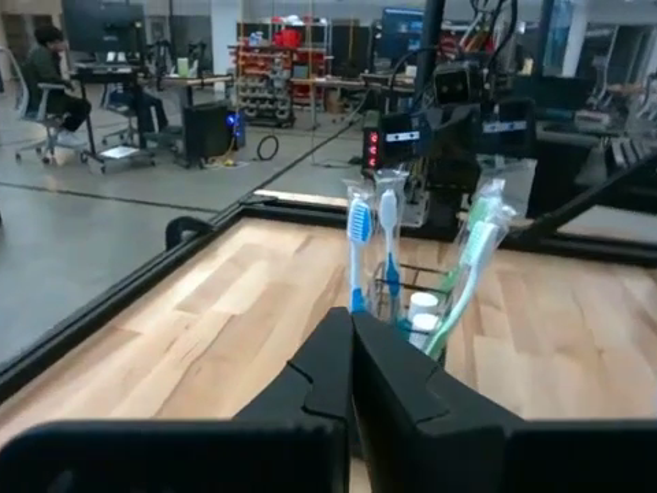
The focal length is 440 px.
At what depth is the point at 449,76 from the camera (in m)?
0.54

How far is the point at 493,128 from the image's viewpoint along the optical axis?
52.5cm

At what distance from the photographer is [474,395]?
6.6 centimetres

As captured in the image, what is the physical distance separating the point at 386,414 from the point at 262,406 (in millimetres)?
22

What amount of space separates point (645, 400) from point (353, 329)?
44.7 centimetres

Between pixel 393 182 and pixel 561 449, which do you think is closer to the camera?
pixel 561 449

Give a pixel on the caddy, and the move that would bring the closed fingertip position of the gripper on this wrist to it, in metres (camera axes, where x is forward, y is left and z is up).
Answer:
(423, 321), offset (0.230, -0.067, -0.037)

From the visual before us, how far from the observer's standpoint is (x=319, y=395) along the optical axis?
64 mm

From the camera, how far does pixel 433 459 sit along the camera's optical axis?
0.177 ft

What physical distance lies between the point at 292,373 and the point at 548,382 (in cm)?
43.2

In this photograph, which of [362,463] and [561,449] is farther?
[362,463]

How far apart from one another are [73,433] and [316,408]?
0.03m

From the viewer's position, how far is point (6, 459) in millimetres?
34

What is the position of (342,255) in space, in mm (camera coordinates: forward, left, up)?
(646, -20, -13)

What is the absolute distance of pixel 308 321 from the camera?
0.50 m

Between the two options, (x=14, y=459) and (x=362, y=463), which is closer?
(x=14, y=459)

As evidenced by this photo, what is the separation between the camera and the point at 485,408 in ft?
0.20

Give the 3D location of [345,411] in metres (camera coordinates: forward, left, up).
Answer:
(0.062, -0.002, -0.023)
